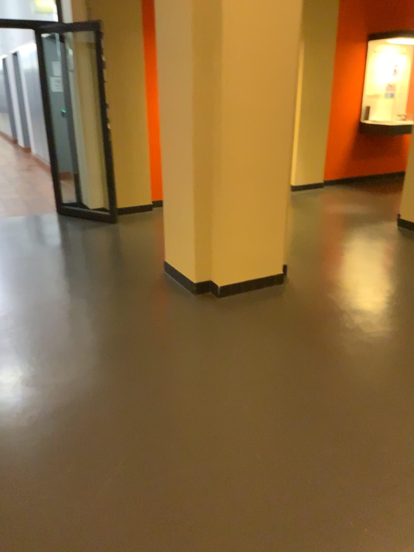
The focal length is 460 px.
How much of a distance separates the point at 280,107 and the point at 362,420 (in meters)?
1.99

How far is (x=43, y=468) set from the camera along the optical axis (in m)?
1.82

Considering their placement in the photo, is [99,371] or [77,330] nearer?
[99,371]

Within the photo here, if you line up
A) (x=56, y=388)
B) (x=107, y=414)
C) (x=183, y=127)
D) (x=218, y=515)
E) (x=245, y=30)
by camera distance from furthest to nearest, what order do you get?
1. (x=183, y=127)
2. (x=245, y=30)
3. (x=56, y=388)
4. (x=107, y=414)
5. (x=218, y=515)

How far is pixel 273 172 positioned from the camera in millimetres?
3176

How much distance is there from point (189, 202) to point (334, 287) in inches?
49.6

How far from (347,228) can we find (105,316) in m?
3.01

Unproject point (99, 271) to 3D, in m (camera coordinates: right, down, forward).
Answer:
(-0.88, 0.01, 3.78)

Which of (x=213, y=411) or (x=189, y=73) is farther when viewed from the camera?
(x=189, y=73)

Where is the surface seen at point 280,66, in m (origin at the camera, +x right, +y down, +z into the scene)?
(0.47, -1.29, 2.93)

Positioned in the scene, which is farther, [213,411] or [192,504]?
[213,411]

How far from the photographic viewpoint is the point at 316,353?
2.61 m

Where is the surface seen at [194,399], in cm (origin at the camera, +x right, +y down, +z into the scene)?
(-6, 62, 223)

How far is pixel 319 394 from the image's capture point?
2.26 metres

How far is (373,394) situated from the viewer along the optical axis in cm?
226

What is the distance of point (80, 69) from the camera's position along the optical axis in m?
4.68

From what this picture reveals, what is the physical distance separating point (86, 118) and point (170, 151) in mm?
1975

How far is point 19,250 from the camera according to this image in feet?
14.0

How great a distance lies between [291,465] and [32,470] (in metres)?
1.02

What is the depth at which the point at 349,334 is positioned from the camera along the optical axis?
9.22ft

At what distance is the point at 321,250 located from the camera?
168 inches

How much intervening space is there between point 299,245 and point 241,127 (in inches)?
68.3

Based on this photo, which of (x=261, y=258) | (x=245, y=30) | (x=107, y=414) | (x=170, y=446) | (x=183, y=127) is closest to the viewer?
(x=170, y=446)
